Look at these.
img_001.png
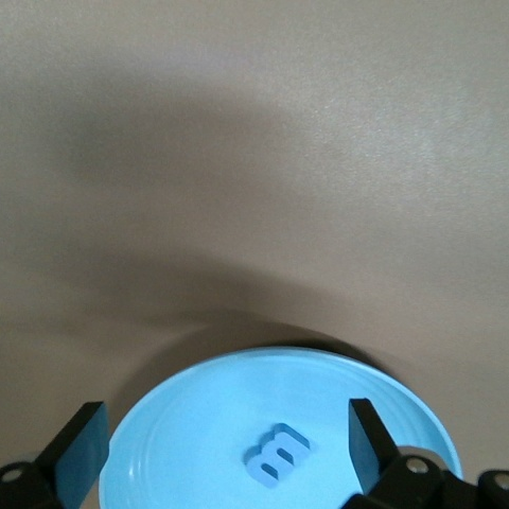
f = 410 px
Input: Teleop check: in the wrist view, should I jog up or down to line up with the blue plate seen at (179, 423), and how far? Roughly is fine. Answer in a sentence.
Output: According to the wrist camera, the blue plate seen at (179, 423) sits relative to the claw's center line at 4cm down.
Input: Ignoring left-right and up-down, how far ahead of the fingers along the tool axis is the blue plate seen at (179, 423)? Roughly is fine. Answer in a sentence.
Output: The fingertips would draw even with the blue plate seen at (179, 423) after a forward move of 6cm.
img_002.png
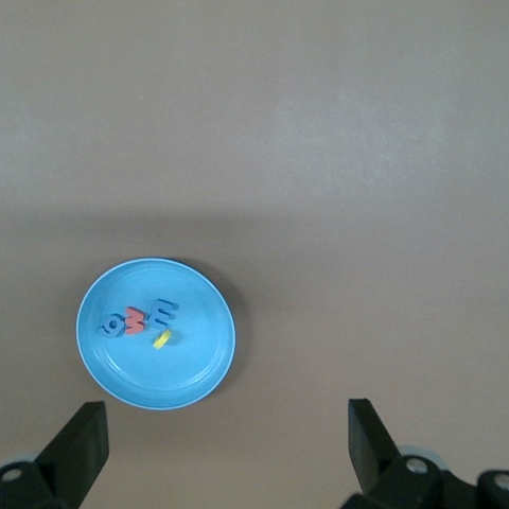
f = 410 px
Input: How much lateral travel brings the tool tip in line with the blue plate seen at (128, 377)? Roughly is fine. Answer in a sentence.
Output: The horizontal offset in the image from the tool tip to the blue plate seen at (128, 377) is 15cm left.
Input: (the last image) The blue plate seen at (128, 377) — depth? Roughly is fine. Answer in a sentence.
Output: From where the picture was taken, the blue plate seen at (128, 377) is about 53cm away.
